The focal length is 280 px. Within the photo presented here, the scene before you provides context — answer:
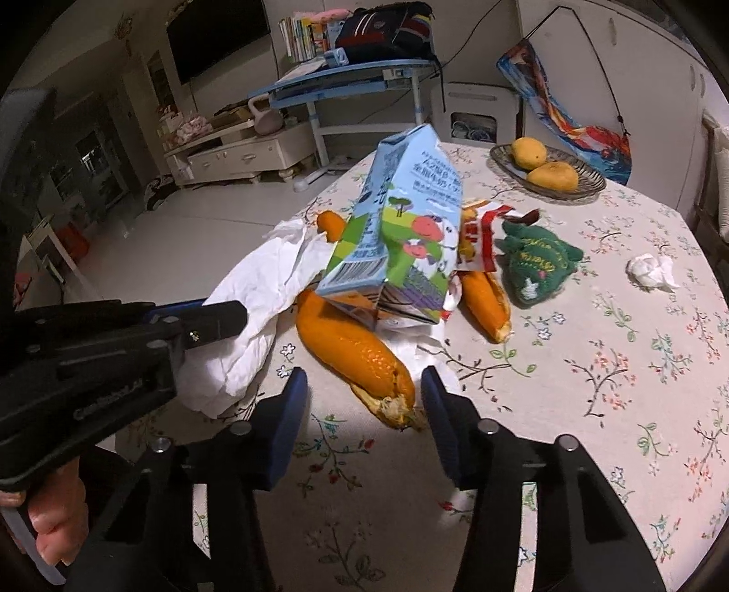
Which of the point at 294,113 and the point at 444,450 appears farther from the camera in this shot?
the point at 294,113

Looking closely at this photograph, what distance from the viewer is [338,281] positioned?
0.117 metres

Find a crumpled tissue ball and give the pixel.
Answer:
[649,270]

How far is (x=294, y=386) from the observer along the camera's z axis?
0.102 meters

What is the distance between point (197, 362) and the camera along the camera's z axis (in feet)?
0.383

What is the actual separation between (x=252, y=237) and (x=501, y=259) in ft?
3.700

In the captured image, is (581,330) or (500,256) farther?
(500,256)

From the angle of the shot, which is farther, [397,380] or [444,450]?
[397,380]

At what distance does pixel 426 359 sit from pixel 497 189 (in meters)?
0.211

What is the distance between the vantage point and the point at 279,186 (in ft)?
4.740

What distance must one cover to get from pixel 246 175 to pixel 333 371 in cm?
177.0

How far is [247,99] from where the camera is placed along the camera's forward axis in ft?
3.981

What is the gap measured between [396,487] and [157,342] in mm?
108

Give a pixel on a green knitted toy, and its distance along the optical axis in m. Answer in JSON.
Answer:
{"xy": [536, 262], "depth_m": 0.146}

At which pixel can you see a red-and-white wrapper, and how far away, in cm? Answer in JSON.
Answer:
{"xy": [479, 232], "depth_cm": 13.0}

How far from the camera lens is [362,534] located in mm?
87

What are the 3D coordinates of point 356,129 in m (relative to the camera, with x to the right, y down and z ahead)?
(-0.041, -0.870, 1.195)

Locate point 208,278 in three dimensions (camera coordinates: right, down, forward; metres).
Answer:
(-0.625, -0.104, 0.995)

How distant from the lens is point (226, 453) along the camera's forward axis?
6.2 centimetres

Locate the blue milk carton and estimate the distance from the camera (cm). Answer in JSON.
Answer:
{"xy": [401, 227], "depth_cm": 11.9}

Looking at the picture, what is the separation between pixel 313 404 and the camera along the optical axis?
0.439 feet
